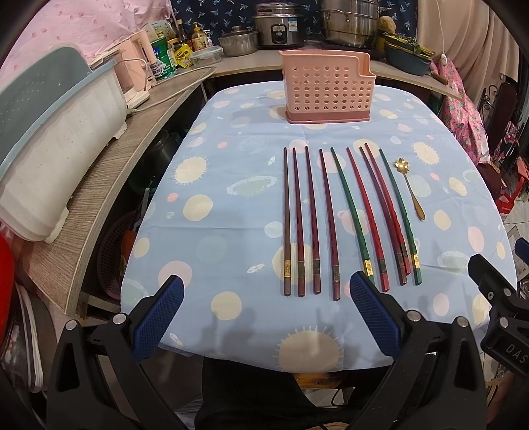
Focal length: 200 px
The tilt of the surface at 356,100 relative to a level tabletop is 89°.
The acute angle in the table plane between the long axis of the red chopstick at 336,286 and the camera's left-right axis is 86°.
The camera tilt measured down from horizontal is 56°.
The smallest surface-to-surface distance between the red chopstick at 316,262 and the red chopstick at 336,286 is 1.3 cm.
